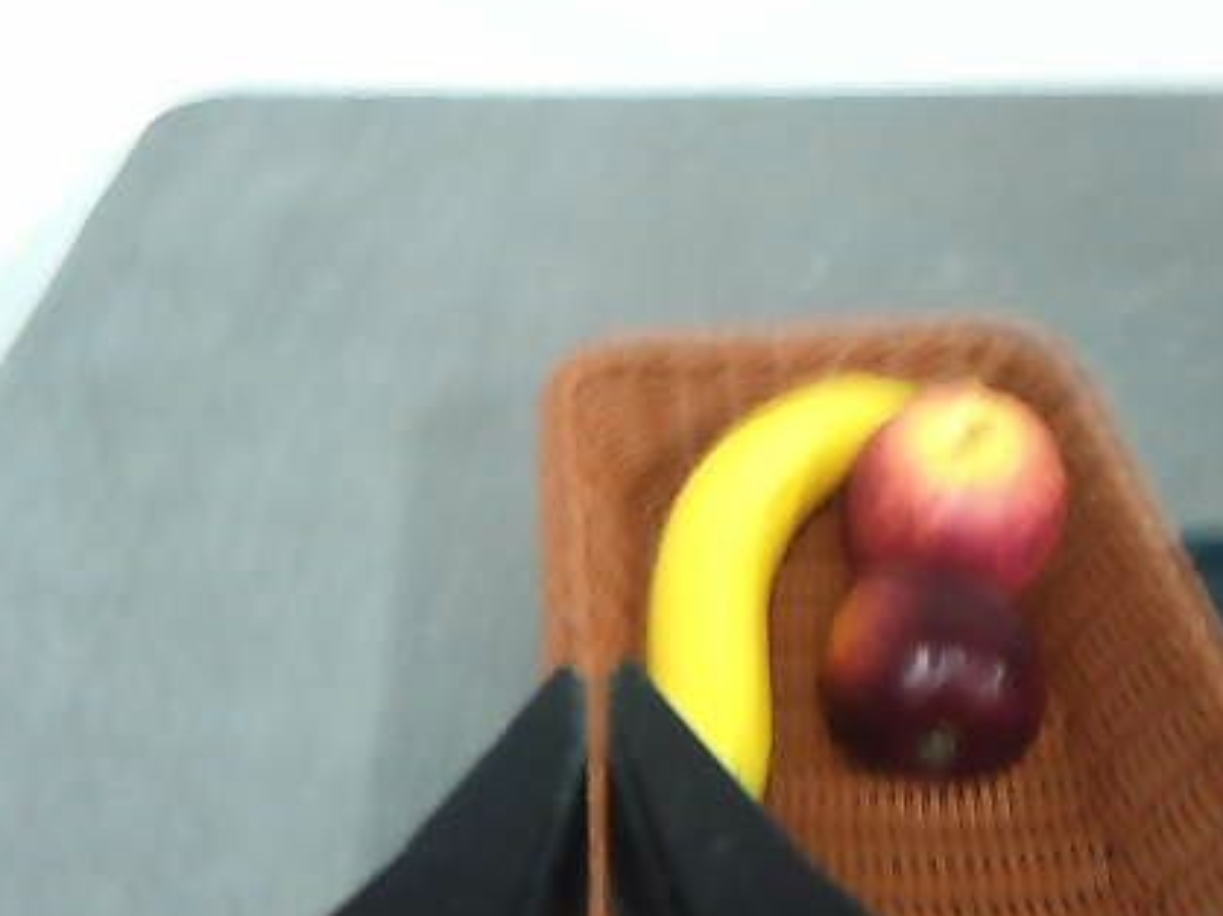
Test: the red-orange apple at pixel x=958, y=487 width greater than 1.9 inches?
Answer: Yes
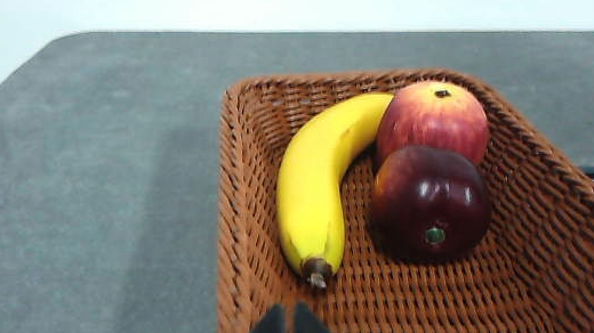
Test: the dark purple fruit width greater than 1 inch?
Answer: Yes
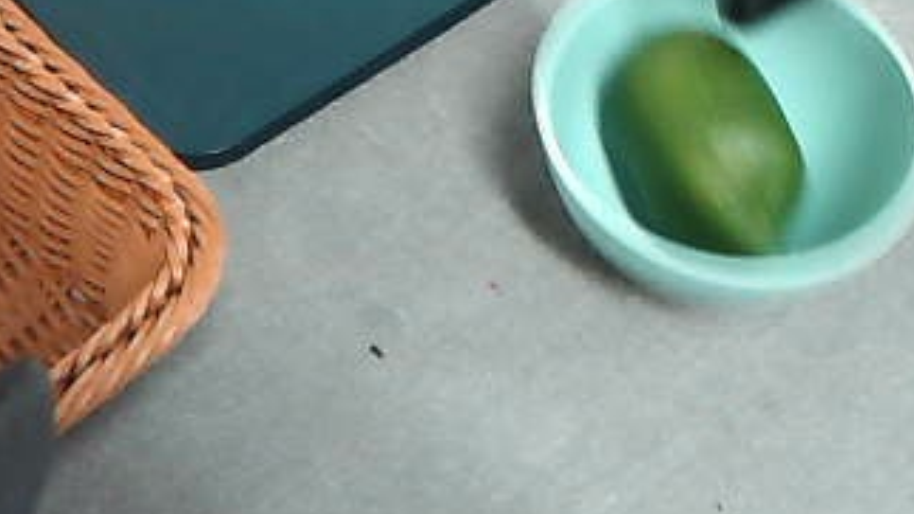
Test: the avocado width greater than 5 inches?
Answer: No
